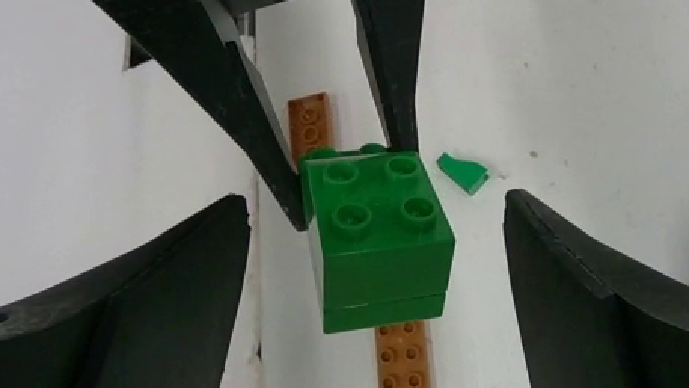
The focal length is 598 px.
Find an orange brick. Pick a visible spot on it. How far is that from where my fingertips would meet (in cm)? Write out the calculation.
Where the fingertips would meet: pixel (375, 207), depth ~ 14.9 cm
Orange brick: pixel (407, 354), depth ~ 37.6 cm
Forward = object depth - fingertip depth = 37.6 - 14.9 = 22.7 cm
Right of the fingertips ~ 1.2 cm
Down from the fingertips ~ 12.2 cm
Straight-line distance = sqrt(forward**2 + right**2 + down**2) = sqrt(22.7**2 + 1.2**2 + 12.2**2) = 25.8 cm
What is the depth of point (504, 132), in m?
0.425
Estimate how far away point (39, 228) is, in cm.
49.1
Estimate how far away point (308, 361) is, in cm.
39.7
